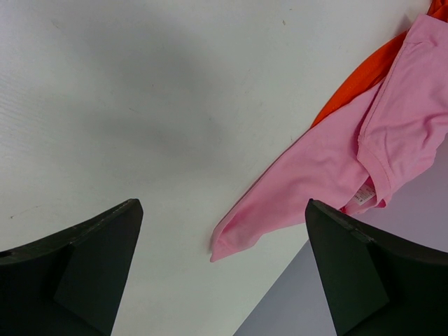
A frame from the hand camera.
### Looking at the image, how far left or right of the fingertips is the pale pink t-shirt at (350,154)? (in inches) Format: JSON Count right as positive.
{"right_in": 6.3}

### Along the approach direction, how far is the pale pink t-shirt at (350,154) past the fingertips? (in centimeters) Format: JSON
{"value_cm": 15.6}

